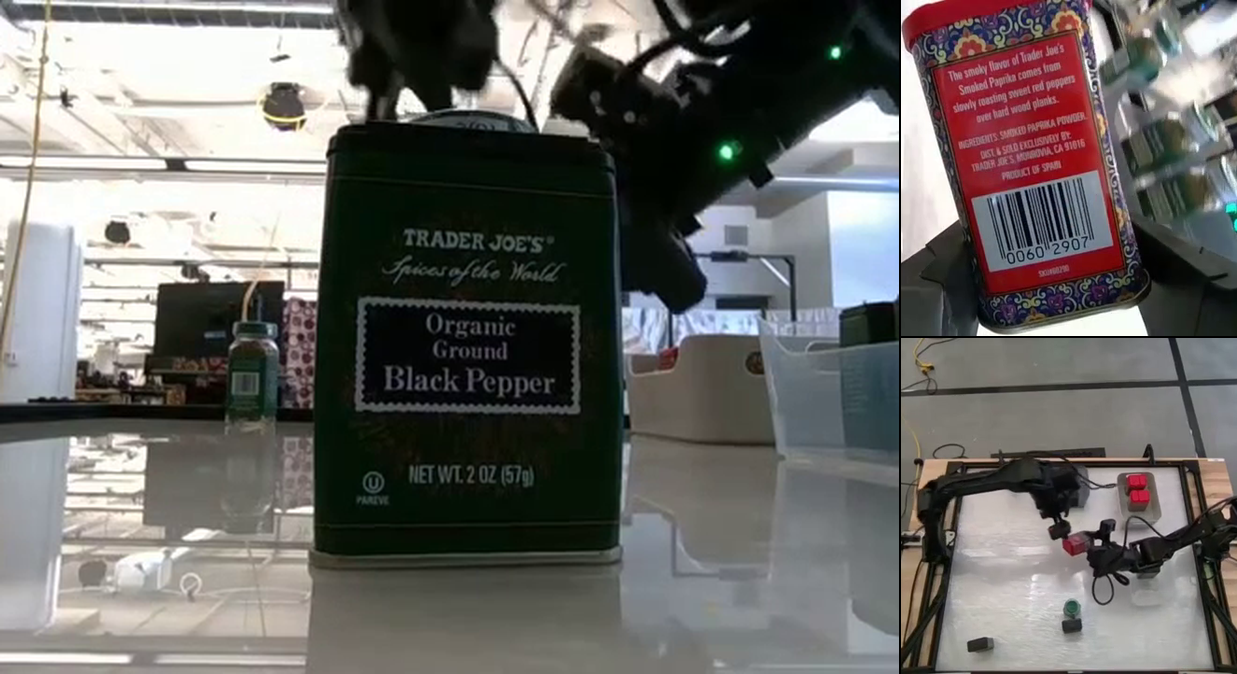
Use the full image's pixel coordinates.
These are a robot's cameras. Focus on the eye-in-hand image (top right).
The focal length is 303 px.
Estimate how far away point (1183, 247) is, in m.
0.07
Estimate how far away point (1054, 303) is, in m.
0.07
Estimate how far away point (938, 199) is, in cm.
19.9
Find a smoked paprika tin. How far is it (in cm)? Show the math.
Location: (1027, 159)
Edges: (948, 173), (1110, 136)
Apparent span = sqrt((1110 - 948)^2 + (173 - 136)^2) = 166 px
Actual span ≈ 4.1 cm
Depth = focal length * actual span / apparent span = 303 * 4.1 / 166 = 7.5 cm
